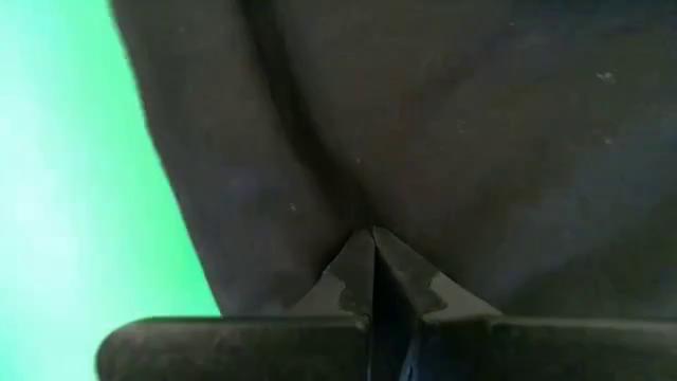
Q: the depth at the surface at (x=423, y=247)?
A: 109mm
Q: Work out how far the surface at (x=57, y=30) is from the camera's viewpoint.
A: 96mm
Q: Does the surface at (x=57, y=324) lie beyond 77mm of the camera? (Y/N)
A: Y
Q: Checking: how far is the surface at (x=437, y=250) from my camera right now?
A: 109mm
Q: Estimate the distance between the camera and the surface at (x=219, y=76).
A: 95mm
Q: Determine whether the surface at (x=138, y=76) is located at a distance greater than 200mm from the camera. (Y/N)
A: N
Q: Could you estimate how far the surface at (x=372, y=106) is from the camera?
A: 101mm
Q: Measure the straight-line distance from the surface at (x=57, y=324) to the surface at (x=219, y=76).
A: 93mm
